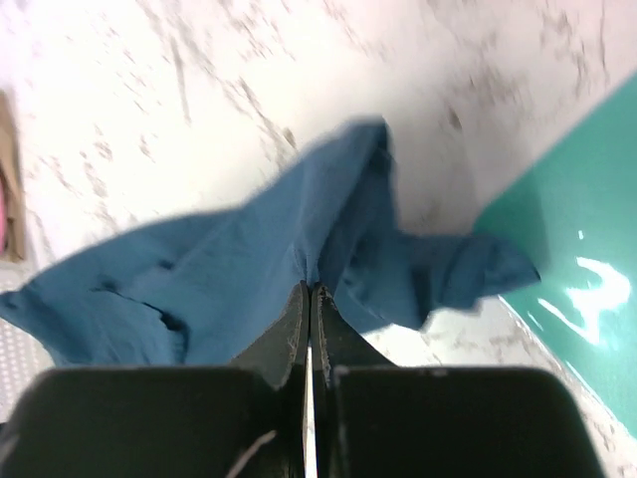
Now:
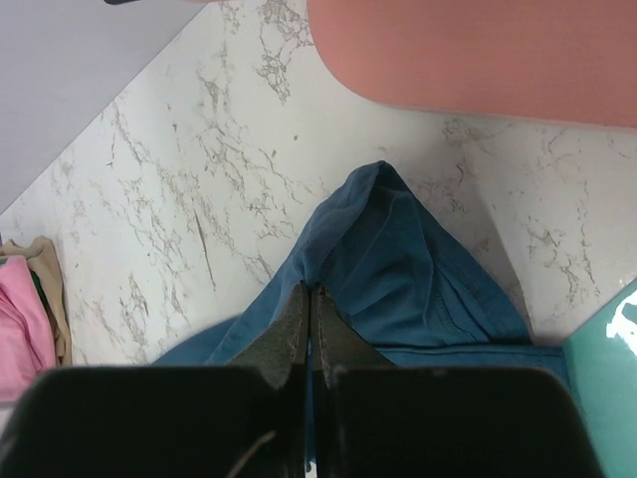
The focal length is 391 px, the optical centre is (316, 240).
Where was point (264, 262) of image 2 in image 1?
[247, 88]
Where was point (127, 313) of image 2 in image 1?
[89, 164]
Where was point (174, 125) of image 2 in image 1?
out of view
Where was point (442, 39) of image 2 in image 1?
out of view
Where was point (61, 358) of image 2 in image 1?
[11, 220]
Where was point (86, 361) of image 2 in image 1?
[39, 223]
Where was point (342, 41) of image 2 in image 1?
out of view
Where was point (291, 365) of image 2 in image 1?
on the gripper
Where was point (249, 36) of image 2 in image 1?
out of view
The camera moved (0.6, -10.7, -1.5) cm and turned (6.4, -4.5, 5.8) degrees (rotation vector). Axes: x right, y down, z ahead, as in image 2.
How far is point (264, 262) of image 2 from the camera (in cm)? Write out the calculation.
Match in image 1: (247, 88)
Lens distortion: small
Without the rotation = (247, 88) rotated by (-6.4, 4.5, -5.8) degrees = (268, 144)
Parallax in y = 144 − 262 = -118 px
Pixels from centre = 144 − 240 = -96 px
Depth = (focal length × move down − pixels from centre × move ahead) ÷ parallax = (391 × (-10.7) − (-96) × (-1.5)) ÷ (-118) = (-4183.7 − 144) ÷ (-118) = -4327.7 ÷ (-118) = 36.7 cm
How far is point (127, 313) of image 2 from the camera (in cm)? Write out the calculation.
Match in image 1: (89, 164)
Lens distortion: small
Without the rotation = (89, 164) rotated by (-6.4, 4.5, -5.8) degrees = (127, 231)
Parallax in y = 231 − 313 = -82 px
Pixels from centre = 231 − 240 = -9 px
Depth = (focal length × move down − pixels from centre × move ahead) ÷ parallax = (391 × (-10.7) − (-9) × (-1.5)) ÷ (-82) = (-4183.7 − 13.5) ÷ (-82) = -4197.2 ÷ (-82) = 51.2 cm
